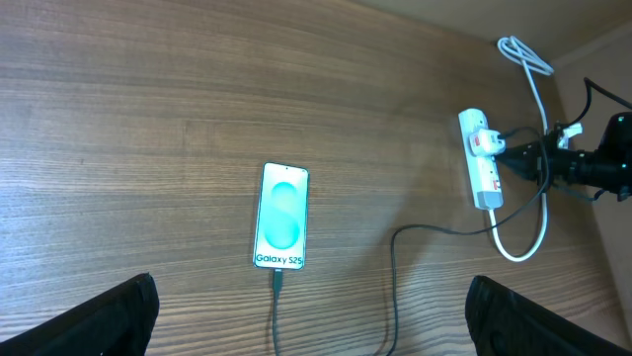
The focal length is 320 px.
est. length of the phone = 14.3cm
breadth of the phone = 6.8cm
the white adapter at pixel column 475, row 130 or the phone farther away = The white adapter
